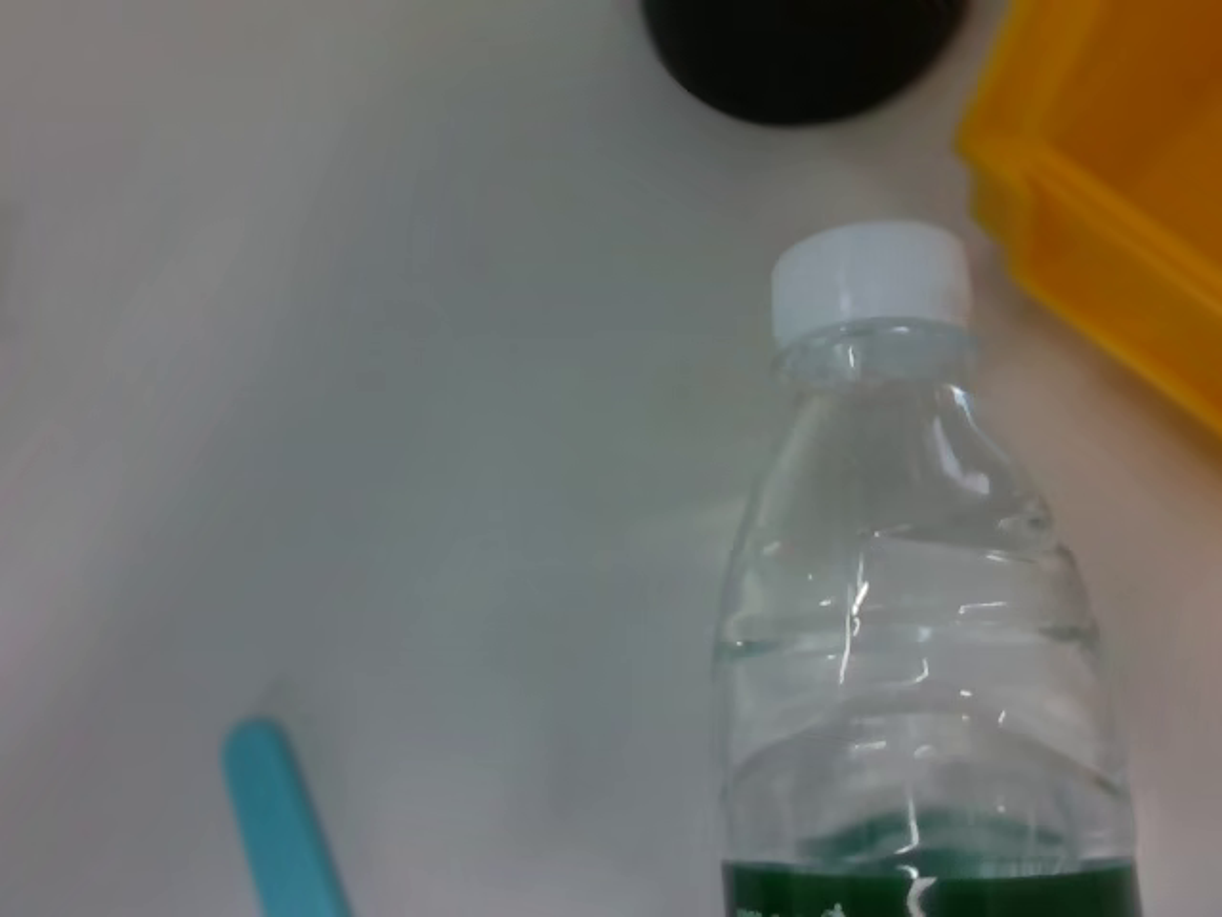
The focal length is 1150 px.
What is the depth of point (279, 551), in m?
0.270
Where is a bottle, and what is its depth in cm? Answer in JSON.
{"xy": [770, 62], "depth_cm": 26.0}
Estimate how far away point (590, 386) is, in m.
0.265
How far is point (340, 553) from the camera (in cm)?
26.7
